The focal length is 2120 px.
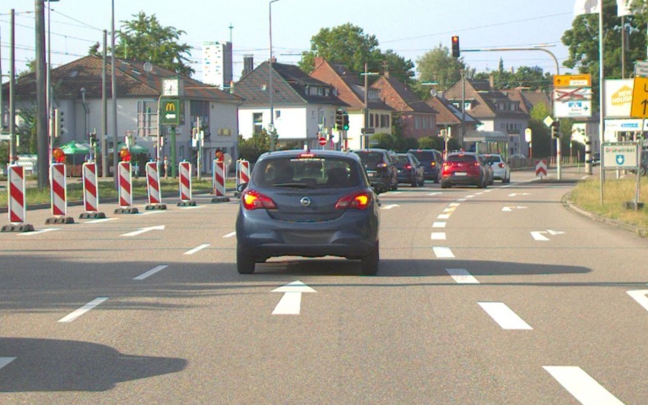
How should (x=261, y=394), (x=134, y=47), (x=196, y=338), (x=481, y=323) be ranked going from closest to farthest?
(x=261, y=394)
(x=196, y=338)
(x=481, y=323)
(x=134, y=47)

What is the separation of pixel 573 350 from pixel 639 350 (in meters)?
0.49

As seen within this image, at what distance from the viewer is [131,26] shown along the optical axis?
6813 centimetres

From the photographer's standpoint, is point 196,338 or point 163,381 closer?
point 163,381

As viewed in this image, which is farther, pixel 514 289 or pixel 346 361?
pixel 514 289

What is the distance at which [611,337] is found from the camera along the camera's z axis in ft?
55.7

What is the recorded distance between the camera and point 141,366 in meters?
14.6

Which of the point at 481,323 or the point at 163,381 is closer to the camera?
the point at 163,381

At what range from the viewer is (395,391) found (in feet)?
43.1

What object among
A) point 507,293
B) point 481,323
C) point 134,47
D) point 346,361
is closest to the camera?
point 346,361

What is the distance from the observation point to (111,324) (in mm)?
17768

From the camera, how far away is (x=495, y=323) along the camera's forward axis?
18171 mm

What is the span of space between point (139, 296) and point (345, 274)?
432 centimetres

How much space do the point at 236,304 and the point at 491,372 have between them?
236 inches

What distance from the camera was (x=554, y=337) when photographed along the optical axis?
17.0m

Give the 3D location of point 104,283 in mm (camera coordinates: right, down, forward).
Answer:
(-2354, 869, 22764)

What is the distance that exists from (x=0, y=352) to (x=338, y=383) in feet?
9.85

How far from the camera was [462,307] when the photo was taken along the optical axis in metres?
19.8

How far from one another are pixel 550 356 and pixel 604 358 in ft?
1.36

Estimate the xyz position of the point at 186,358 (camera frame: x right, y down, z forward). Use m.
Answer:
(-0.99, 1.11, 15.17)

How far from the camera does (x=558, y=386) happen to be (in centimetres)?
1349

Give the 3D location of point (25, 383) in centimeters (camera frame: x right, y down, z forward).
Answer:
(-190, 114, 1351)

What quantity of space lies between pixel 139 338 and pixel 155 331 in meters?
0.58
